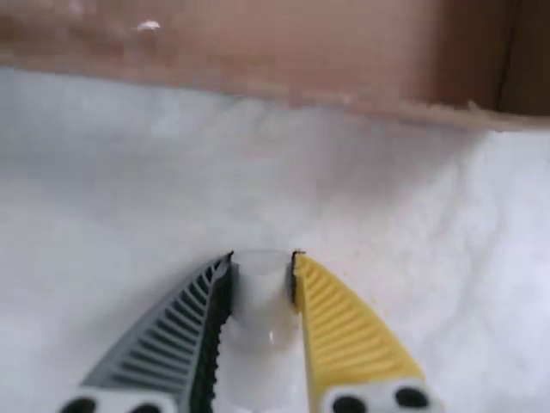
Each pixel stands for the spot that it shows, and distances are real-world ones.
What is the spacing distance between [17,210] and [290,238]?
86 mm

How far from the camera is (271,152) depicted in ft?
0.415

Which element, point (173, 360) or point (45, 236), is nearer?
point (173, 360)

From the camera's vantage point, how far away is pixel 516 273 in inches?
5.78

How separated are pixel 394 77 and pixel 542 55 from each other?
0.044 metres

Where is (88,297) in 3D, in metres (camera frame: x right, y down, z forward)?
(-0.059, 0.030, 0.129)

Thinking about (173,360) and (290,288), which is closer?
(173,360)

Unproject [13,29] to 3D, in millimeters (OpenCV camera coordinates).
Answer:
(-72, -49, 109)

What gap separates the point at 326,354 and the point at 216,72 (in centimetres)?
8.5

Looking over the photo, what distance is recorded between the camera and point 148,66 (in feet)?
0.378

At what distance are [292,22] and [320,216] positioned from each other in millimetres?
62

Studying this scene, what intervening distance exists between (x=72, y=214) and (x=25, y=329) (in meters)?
0.042

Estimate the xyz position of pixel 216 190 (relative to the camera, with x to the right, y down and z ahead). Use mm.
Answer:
(-17, -5, 128)

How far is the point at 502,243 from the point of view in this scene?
0.143 meters

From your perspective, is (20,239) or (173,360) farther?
(20,239)

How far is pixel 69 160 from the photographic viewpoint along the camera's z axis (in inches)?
4.68

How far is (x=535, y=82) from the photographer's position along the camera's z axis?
0.120 meters

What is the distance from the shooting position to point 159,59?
0.378 feet

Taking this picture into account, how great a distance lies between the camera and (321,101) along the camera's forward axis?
0.124 m

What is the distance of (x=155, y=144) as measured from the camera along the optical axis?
0.400 ft
